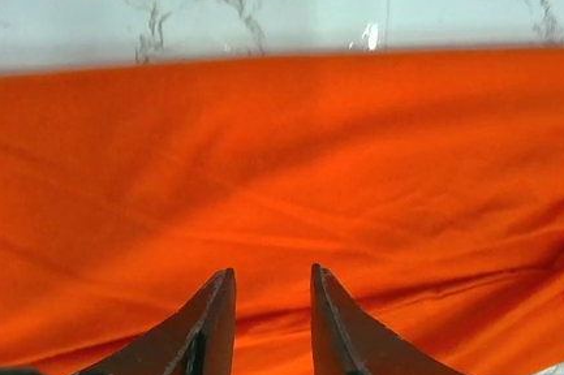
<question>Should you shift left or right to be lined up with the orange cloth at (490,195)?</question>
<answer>From what I can see, right.</answer>
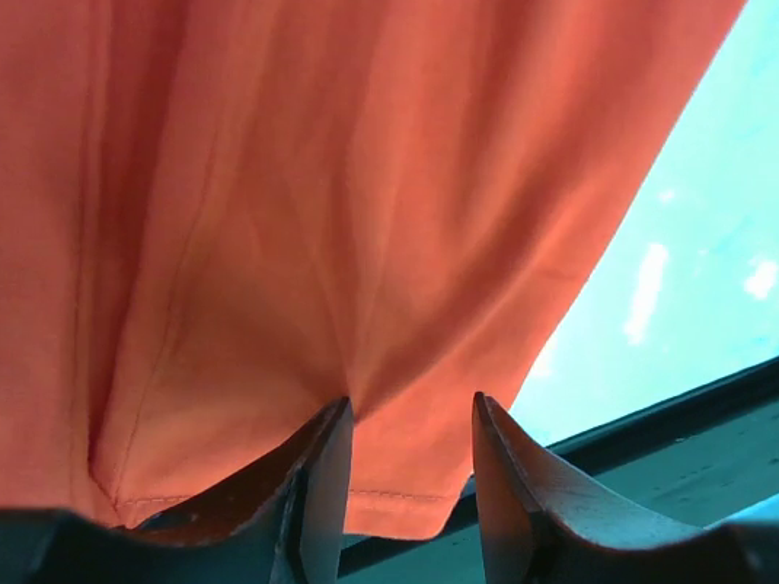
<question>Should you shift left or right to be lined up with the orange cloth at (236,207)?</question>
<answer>From what I can see, left.</answer>
